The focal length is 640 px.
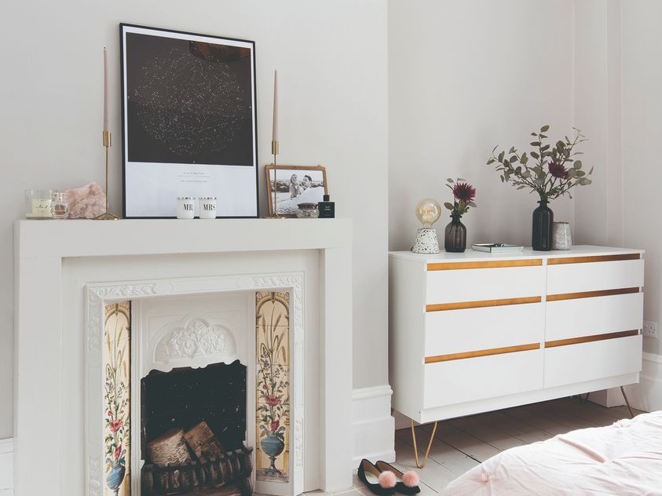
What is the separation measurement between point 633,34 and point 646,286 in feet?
4.60

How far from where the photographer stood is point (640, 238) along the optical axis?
3.44 metres

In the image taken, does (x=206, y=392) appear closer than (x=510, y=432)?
Yes

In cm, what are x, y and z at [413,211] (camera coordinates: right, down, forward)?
(43, -19, 330)

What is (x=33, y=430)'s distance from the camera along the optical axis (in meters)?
2.11

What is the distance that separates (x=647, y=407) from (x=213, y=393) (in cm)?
237

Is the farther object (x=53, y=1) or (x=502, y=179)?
(x=502, y=179)

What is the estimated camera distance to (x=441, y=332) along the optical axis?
2.71m

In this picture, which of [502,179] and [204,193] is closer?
[204,193]

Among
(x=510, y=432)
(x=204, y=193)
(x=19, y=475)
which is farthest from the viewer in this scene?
(x=510, y=432)

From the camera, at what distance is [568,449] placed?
1383 mm

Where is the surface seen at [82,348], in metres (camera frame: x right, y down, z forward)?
(-0.84, 0.34, 2.20)

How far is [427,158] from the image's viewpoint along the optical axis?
3.35 metres

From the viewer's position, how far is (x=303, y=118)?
2728 mm

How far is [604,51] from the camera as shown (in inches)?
141

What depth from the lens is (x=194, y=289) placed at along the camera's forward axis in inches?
93.0

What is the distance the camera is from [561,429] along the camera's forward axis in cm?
326

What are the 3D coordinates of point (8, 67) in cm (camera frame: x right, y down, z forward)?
(-109, -61, 226)

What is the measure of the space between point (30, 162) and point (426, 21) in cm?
207

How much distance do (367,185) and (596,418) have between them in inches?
72.8

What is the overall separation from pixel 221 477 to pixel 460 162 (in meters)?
2.00

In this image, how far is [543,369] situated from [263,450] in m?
1.35

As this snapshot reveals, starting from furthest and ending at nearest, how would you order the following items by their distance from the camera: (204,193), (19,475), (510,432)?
(510,432) > (204,193) > (19,475)
